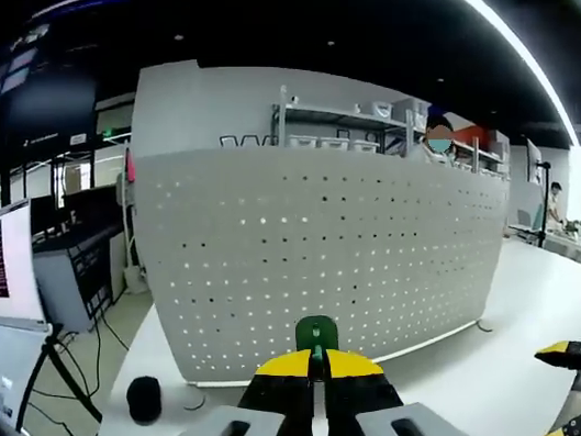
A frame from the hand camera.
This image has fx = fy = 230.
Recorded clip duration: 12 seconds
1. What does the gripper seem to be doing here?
Handling a green object by an upright board
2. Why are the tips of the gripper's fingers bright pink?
The gripper's fingers are actually yellow and black, not pink.
3. Does the spot seen at <315, 332> appear deeper in the image than pixel <263, 165>?
no
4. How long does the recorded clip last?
The recorded clip lasts 12 seconds.
5. Estimate the distance from the camera to pixel <437, 314>. In cm, please.
That's 37.5 cm.
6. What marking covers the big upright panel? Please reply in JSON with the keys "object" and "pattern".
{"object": "upright panel", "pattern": "rows of small round holes"}
